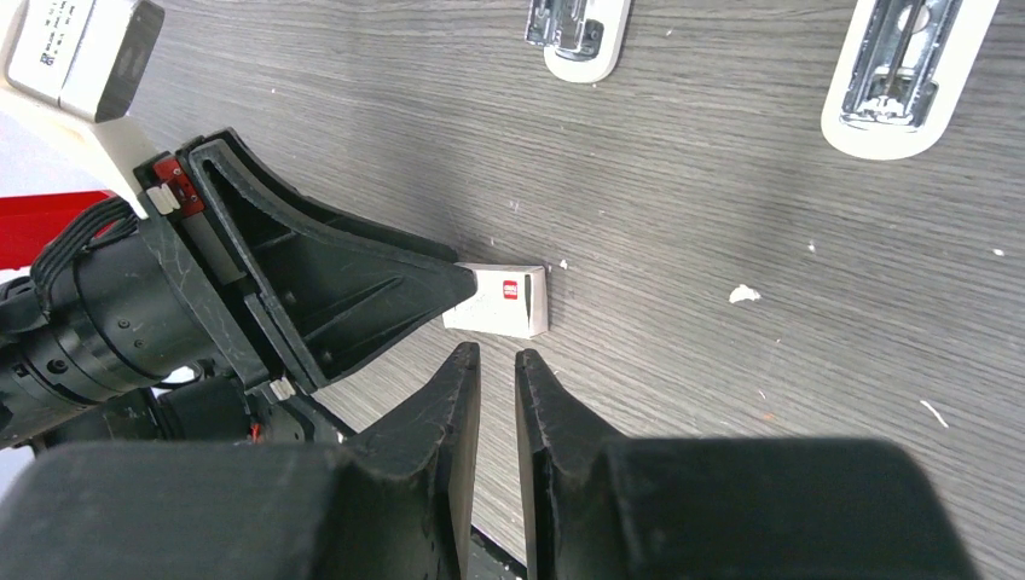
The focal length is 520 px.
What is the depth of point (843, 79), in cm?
14.7
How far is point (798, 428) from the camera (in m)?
0.184
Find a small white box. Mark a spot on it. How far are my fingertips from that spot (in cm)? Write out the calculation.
Where the fingertips would meet: at (495, 360), depth ≈ 14.9 cm
Small white box: at (507, 307), depth ≈ 23.9 cm
Ahead = object depth − fingertip depth = 23.9 − 14.9 = 9.0 cm
Right of the fingertips ≈ 0.3 cm
Down from the fingertips ≈ -1.3 cm
Straight-line distance = √(ahead² + right² + down²) = √(9.0² + 0.3² + (-1.3)²) = 9.1 cm
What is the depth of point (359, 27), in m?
0.278
